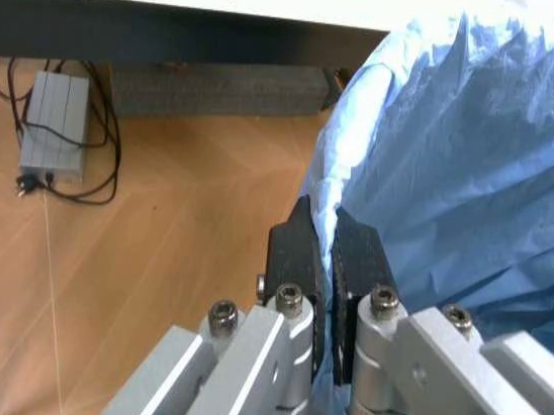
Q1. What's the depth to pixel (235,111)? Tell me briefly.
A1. 118.8 cm, roughly.

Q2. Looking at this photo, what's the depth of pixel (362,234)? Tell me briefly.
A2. Looks like 10.7 cm.

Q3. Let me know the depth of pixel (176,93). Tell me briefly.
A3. Roughly 105.7 cm.

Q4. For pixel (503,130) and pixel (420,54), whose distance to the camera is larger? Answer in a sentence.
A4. My answer is pixel (503,130).

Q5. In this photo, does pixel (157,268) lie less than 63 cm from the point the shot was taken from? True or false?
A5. False

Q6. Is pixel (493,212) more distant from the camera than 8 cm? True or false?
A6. True

